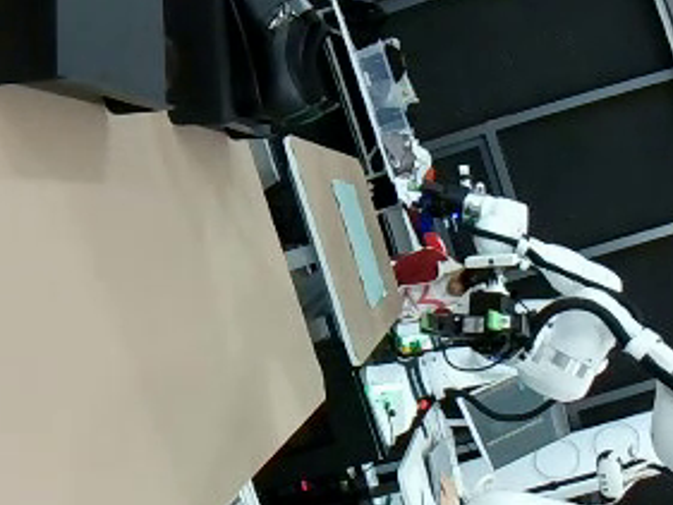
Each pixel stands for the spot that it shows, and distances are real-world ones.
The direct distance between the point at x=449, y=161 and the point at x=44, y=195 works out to 432.2 centimetres.
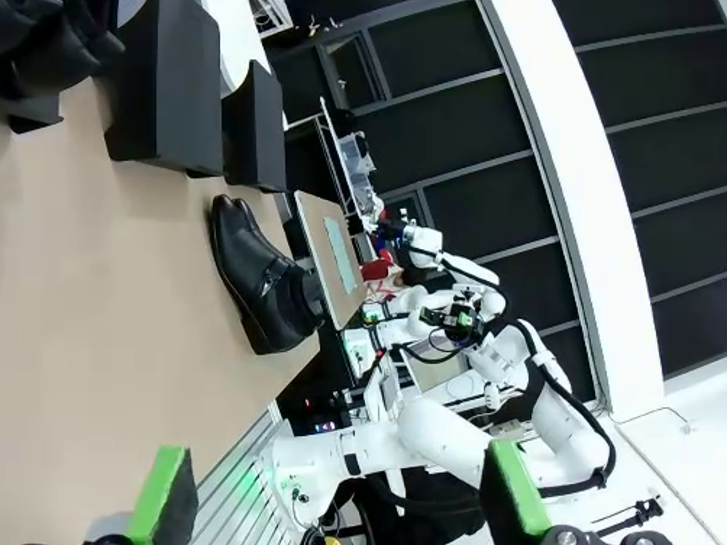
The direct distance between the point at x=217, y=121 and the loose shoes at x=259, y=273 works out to 24.2 centimetres.
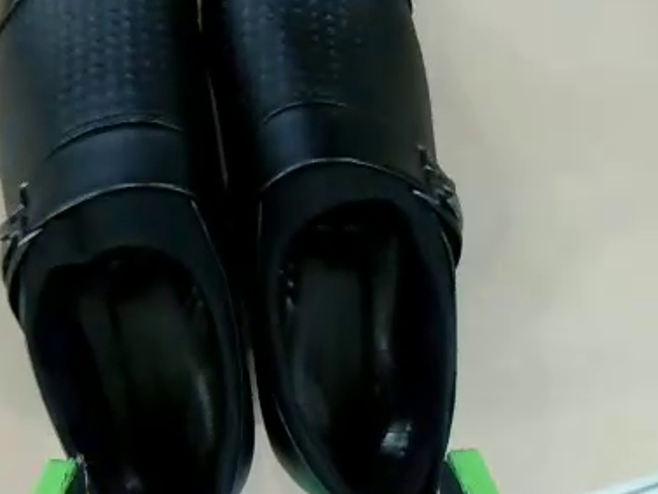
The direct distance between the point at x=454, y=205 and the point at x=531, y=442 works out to 17.0 centimetres.
